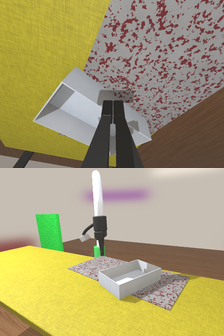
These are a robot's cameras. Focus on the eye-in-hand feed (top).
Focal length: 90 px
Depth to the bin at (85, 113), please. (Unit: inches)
10.3

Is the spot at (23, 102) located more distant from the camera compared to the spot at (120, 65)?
yes

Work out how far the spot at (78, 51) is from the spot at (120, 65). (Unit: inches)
3.2

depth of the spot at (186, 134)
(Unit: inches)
74.5

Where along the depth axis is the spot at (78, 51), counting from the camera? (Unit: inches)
6.8

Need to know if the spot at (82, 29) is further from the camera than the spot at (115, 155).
no

